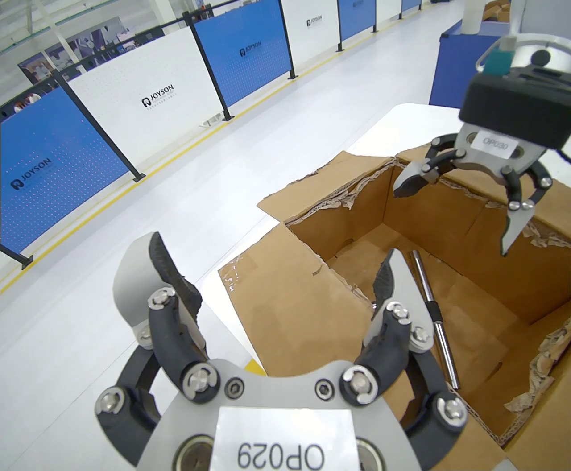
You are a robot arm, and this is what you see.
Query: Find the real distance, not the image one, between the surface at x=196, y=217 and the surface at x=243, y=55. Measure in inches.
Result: It's about 91.4 inches.
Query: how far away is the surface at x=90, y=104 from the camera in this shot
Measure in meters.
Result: About 1.823 meters from the camera.
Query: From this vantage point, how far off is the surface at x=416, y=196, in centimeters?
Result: That's 35.3 centimeters.
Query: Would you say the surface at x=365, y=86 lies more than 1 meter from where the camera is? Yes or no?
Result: yes
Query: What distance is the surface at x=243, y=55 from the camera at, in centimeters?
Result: About 259.2 centimeters from the camera.
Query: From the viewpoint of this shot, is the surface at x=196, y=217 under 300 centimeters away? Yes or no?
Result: yes
